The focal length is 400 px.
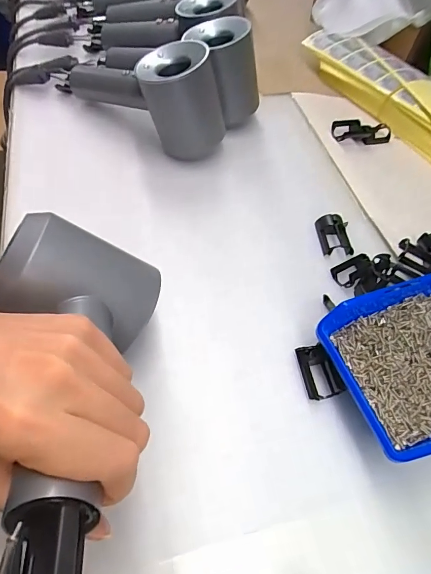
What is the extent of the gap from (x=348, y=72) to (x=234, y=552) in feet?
1.981

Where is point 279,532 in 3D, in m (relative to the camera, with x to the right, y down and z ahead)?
(0.042, 0.160, 0.257)

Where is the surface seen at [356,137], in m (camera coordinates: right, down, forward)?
(0.181, -0.192, 0.508)

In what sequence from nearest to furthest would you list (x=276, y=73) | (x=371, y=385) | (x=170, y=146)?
1. (x=371, y=385)
2. (x=170, y=146)
3. (x=276, y=73)

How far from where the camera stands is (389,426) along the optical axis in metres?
0.263

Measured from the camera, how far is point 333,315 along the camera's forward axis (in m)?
0.297

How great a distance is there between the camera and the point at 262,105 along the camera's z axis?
536 mm

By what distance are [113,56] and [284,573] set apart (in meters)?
0.591

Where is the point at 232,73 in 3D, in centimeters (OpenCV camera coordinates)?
(2.0, -23.9, 44.1)

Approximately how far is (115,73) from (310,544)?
49.5 cm

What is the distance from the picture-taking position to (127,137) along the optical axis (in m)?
0.498

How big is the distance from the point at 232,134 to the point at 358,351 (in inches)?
12.74

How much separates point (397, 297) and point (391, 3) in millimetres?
646

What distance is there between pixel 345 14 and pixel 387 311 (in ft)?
1.958

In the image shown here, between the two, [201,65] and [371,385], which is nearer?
[371,385]

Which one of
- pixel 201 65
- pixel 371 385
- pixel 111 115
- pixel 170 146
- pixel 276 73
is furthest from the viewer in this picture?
pixel 276 73

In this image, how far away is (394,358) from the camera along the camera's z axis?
11.55 inches

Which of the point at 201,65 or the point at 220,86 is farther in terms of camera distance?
the point at 220,86

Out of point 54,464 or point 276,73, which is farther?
point 276,73

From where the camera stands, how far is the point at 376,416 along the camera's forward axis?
0.876 feet

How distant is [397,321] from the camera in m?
0.305

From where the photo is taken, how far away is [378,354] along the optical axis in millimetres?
295

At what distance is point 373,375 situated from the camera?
0.285 m
